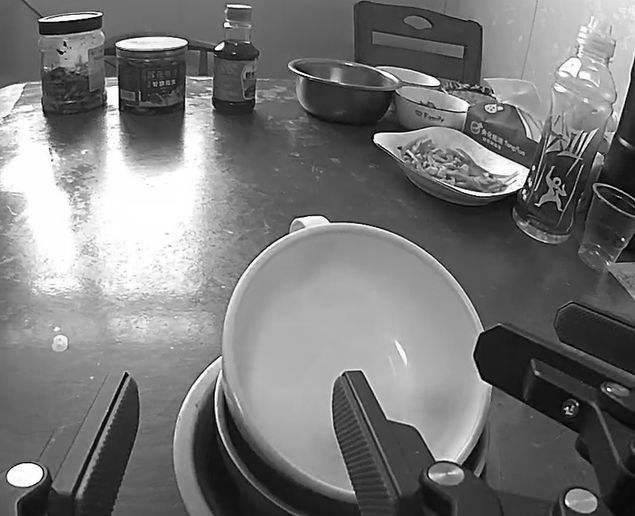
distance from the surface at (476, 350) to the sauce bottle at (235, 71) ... 55.1 cm.
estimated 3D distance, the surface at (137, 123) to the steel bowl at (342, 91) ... 27.4 cm.
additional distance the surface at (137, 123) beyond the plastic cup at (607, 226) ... 15.7 cm.
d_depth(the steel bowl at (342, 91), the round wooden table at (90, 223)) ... 24.3 cm.
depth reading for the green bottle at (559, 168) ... 42.4 cm.
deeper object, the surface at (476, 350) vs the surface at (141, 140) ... The surface at (141, 140).
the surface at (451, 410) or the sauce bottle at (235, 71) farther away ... The sauce bottle at (235, 71).
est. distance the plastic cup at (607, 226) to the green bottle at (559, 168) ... 7.5 cm.
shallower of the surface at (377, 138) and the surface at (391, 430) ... The surface at (391, 430).
